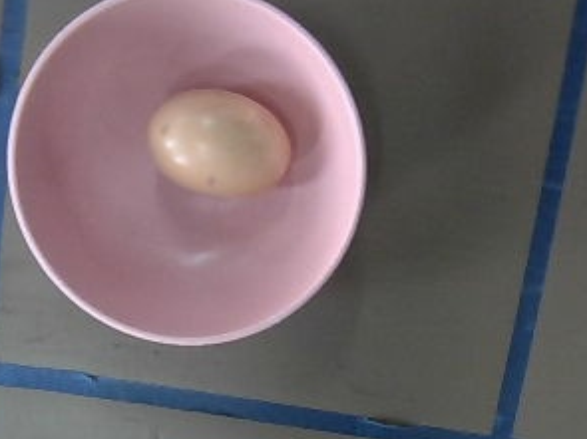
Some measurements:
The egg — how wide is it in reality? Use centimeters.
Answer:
5.6cm
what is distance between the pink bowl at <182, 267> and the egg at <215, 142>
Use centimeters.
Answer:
6.0cm
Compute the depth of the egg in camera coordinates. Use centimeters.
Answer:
36.1cm
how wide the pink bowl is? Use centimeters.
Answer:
13.5cm
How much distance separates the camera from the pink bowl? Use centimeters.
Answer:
39.5cm
